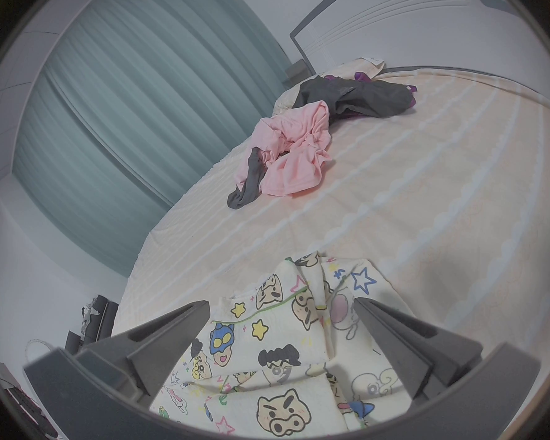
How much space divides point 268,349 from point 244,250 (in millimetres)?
177

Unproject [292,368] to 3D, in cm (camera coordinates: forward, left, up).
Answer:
(12.6, -1.8, -15.0)

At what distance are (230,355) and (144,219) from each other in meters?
1.905

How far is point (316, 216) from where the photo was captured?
0.240m

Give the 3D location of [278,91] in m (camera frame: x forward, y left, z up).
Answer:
(1.251, -0.025, 1.185)

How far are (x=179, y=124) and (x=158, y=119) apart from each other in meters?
0.198

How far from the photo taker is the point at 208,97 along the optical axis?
1079 millimetres

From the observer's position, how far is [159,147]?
117.4 centimetres

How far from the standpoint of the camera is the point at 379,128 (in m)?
0.279

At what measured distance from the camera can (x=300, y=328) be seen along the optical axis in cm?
13.6

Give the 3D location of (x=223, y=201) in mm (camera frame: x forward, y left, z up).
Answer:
(517, 169, 62)

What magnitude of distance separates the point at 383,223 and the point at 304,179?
149 mm

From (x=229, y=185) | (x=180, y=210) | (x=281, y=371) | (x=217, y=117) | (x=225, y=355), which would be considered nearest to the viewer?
(x=281, y=371)

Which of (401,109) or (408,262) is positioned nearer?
(408,262)

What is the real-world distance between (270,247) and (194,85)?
1.500m

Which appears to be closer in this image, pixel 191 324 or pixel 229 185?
pixel 191 324

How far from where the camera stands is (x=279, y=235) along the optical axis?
0.263 m

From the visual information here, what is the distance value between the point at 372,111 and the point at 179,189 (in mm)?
1626

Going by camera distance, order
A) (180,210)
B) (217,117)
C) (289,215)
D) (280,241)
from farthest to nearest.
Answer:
(217,117)
(180,210)
(289,215)
(280,241)

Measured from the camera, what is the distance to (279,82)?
3.949 ft

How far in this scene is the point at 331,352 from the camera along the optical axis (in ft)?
0.391

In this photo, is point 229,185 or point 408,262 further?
point 229,185

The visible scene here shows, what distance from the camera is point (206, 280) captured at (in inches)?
11.94
